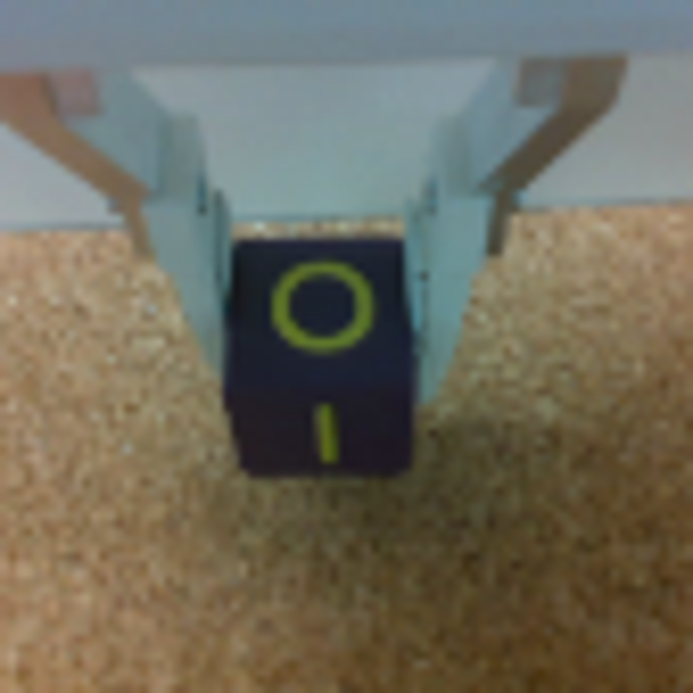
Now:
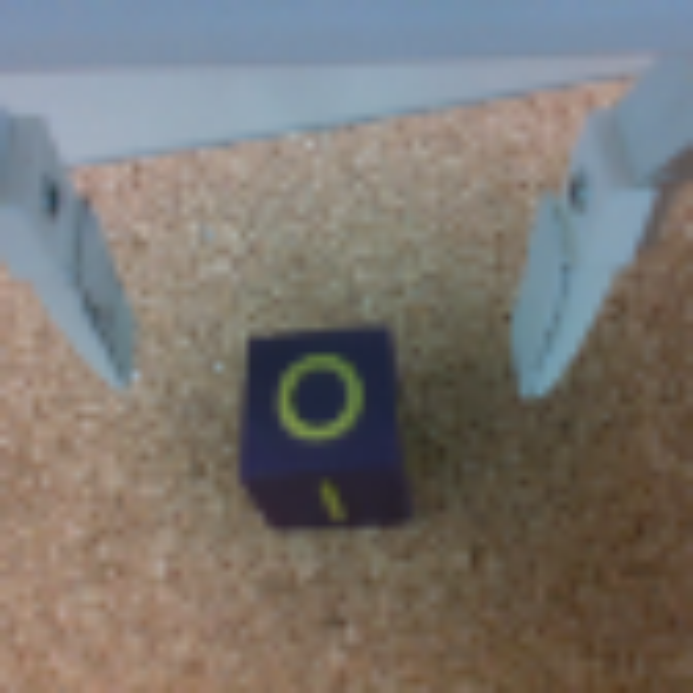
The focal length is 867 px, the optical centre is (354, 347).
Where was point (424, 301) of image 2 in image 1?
hidden
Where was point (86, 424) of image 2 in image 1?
out of view
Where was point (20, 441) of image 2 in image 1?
out of view
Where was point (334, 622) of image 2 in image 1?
out of view
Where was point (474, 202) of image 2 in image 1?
hidden
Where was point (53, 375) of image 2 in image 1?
out of view
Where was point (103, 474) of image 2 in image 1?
out of view
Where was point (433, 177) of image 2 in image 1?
hidden
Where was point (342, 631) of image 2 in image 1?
out of view
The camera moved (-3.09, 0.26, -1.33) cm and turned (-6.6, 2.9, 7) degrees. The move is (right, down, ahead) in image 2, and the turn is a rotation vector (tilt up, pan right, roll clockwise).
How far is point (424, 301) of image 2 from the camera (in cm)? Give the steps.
In image 1: hidden, so can't triangulate
Depth ~ 23.9 cm
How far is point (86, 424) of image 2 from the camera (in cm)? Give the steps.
In image 1: out of view, so can't triangulate
Depth ~ 23.4 cm
